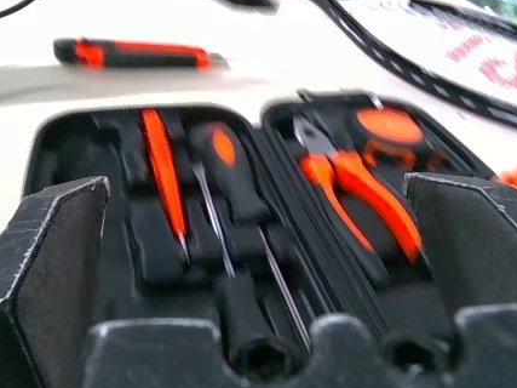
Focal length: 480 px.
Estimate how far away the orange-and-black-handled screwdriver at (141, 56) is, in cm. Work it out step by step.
Real size ≈ 15.6 cm
Edge pixels: (54, 52), (223, 60)
Size in pixels = √((223 - 54)² + (60 - 52)²) = 169 px
Distance from the camera = focal length × real size / size in pixels = 480 × 15.6 / 169 = 44.3 cm
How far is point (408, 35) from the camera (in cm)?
59.4
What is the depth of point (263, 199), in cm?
28.4
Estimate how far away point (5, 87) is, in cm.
37.3
